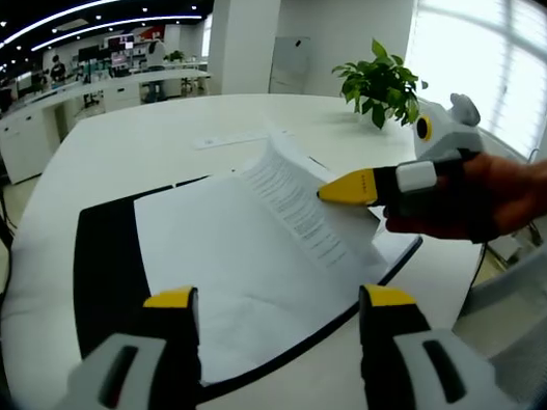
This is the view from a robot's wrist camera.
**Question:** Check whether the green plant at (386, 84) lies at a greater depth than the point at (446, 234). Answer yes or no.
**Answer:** yes

